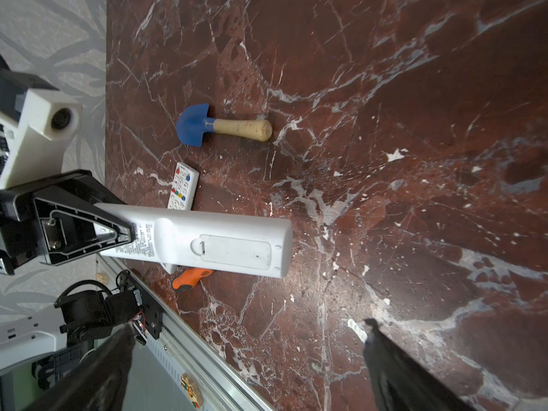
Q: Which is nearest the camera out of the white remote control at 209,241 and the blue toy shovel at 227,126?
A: Going with the white remote control.
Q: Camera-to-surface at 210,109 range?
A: Close to 343 millimetres.
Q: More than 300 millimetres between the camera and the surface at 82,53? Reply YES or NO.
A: YES.
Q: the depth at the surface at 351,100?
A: About 230 millimetres.
